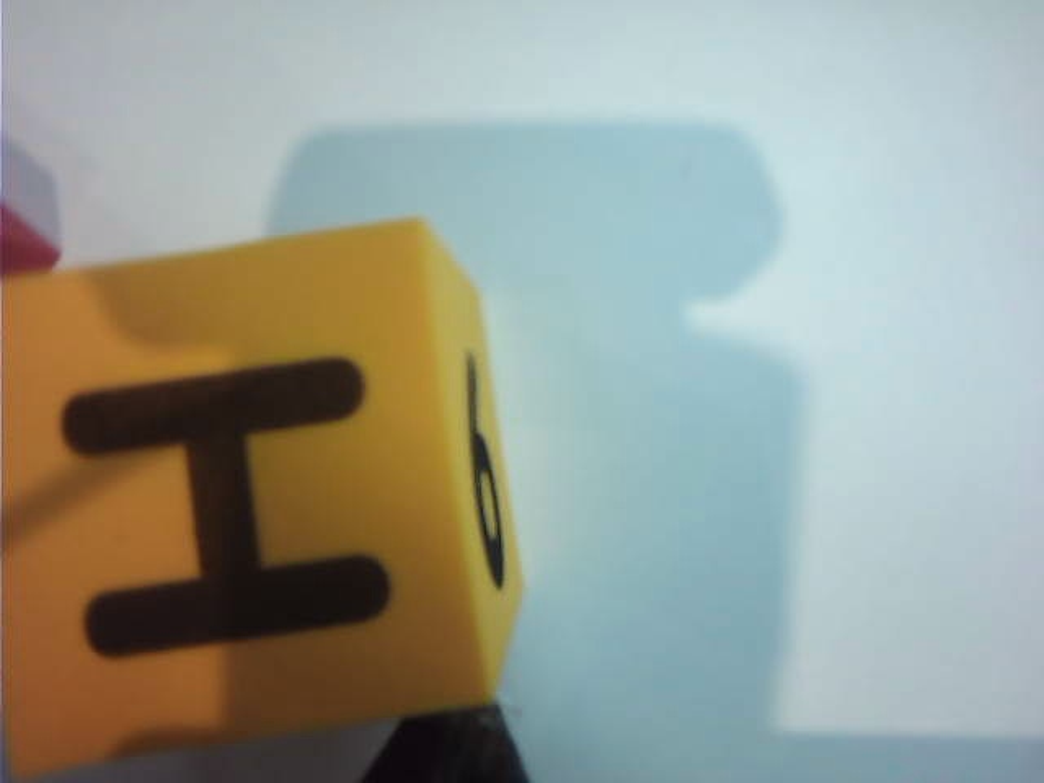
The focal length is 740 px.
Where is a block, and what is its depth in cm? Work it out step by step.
Position in the image: (258, 526)
Edges: (205, 252), (274, 733)
Span in pixels = √((274 − 205)² + (733 − 252)²) = 486 px
Actual span ≈ 4.9 cm
Distance from the camera = focal length × actual span / span in pixels = 740 × 4.9 / 486 = 7.5 cm
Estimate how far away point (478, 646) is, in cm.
7.5
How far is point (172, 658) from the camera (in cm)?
7.5
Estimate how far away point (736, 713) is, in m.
0.119
